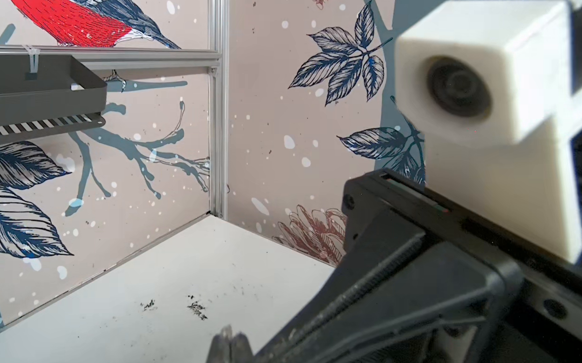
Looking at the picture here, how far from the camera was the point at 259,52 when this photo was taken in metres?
0.753

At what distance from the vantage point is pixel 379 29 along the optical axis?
0.621 metres

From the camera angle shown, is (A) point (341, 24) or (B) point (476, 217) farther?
(A) point (341, 24)

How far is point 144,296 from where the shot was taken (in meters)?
0.576

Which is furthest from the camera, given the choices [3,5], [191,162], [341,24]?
[191,162]

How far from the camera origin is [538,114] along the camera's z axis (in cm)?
9.2

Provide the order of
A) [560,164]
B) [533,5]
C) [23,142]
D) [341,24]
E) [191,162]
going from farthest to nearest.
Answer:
[191,162]
[341,24]
[23,142]
[560,164]
[533,5]

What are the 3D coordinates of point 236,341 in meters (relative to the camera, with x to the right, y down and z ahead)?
(-0.016, 0.042, 0.089)

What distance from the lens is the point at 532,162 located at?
112 mm

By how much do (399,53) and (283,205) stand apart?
75.0 centimetres

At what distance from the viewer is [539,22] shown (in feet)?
0.265

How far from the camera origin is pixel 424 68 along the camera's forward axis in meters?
0.099

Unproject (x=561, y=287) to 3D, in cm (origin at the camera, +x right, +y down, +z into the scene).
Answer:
(8.2, 3.1, 12.0)

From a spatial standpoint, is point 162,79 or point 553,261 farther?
point 162,79

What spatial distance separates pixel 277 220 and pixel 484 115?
0.790 meters

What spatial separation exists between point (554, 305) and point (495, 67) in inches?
3.10

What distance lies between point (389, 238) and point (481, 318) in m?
0.034

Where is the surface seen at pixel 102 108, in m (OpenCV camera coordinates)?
(-0.284, -0.103, 0.427)

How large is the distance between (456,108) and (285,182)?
2.379 ft

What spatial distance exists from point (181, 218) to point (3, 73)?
0.536 meters

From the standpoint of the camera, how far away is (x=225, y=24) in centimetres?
77.1

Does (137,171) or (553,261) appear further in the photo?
(137,171)

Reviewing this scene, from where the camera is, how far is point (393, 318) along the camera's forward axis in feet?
0.359
